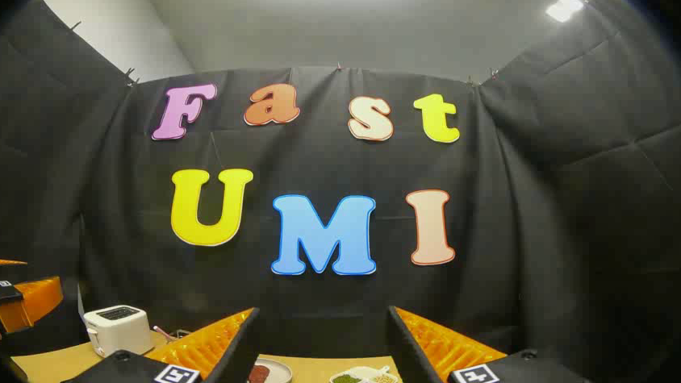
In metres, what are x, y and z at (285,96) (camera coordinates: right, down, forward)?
(-0.231, -0.466, 1.027)

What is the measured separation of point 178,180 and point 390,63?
7.902 feet

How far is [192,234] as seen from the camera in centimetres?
80.8

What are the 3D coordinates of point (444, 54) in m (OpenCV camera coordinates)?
(1.076, -1.586, 2.145)

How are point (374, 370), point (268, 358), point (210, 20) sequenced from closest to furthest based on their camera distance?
1. point (374, 370)
2. point (268, 358)
3. point (210, 20)

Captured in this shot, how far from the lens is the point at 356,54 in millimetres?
2298

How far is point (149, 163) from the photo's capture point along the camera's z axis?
2.803ft

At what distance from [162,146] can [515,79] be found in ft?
5.313

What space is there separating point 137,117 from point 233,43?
1765 millimetres

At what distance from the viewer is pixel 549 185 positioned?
0.727 meters

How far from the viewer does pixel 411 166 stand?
0.957m

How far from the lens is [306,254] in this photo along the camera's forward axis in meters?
0.832

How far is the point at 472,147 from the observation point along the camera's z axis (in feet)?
3.292

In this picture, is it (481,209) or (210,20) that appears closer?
(481,209)

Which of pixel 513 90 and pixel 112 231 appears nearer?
pixel 112 231

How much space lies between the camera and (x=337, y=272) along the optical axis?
0.817 meters

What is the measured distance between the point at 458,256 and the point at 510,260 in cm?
21.4
